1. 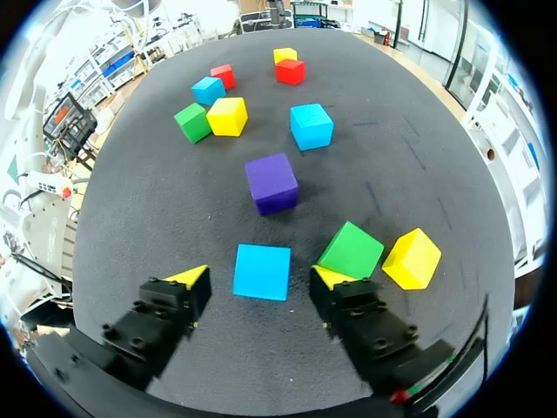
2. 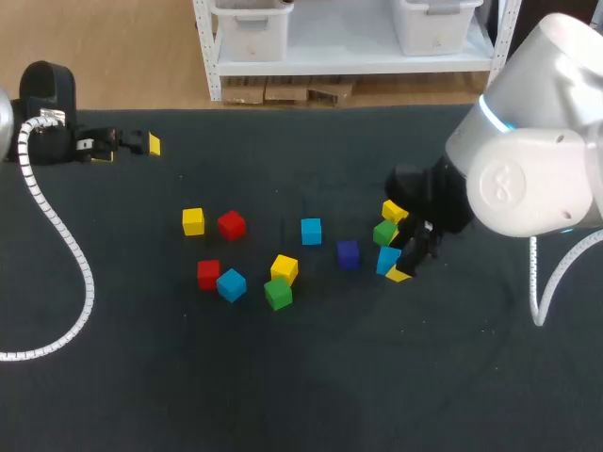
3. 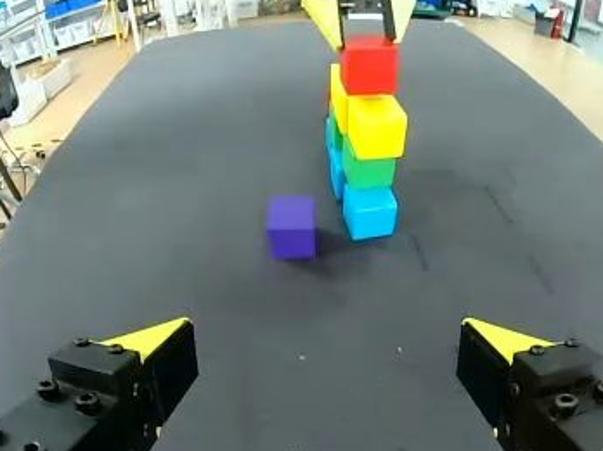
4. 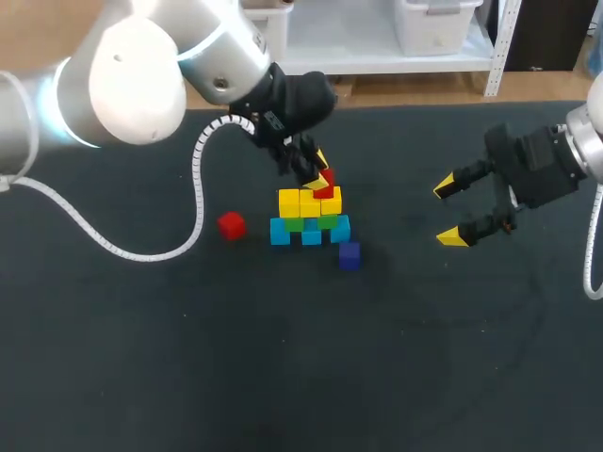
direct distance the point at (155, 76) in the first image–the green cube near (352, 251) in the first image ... 564 mm.
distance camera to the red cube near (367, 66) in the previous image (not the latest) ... 194 mm.
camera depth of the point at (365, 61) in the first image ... 251 mm.
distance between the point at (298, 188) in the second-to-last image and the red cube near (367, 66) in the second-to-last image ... 128 mm.
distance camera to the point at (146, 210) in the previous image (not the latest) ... 292 mm.
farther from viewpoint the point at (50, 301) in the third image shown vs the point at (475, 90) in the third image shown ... The point at (475, 90) in the third image shown.
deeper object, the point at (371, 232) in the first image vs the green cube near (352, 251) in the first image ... The point at (371, 232) in the first image.
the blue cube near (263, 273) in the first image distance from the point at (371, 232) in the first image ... 89 mm.
